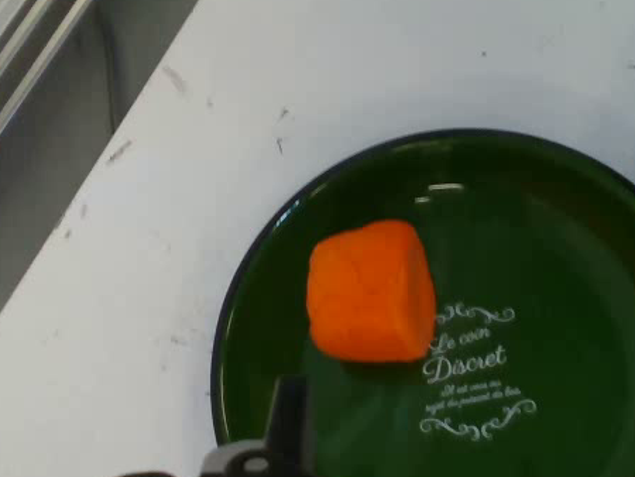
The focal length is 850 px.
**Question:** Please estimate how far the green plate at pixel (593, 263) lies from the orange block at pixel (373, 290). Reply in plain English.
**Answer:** The distance is about 4.3 inches.

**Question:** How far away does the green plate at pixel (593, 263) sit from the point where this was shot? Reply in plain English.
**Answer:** I'd estimate 15.6 inches.

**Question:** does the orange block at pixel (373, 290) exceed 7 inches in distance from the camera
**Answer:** Yes

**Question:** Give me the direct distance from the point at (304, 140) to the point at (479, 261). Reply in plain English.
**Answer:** Roughly 4.8 inches.

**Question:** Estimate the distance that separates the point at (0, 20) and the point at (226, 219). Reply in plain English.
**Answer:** Best guess: 9.4 inches.

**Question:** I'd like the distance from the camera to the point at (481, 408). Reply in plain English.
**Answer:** I'd estimate 15.3 inches.

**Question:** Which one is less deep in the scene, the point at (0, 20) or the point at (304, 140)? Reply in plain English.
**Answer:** It looks like the point at (304, 140) is nearer.

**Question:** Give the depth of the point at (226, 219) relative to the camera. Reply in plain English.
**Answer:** Roughly 18.3 inches.

